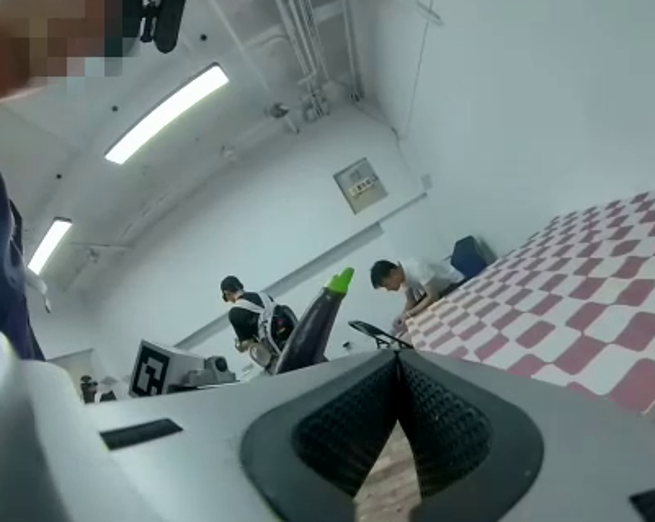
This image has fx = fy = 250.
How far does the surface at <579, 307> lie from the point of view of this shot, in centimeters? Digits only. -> 34.7
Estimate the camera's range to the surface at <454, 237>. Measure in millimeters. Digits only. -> 2572
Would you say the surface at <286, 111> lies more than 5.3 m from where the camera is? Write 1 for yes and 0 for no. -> 0
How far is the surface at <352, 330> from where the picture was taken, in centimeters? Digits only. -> 297.8
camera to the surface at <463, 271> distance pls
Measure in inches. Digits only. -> 80.4
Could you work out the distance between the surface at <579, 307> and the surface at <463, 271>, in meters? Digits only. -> 1.840
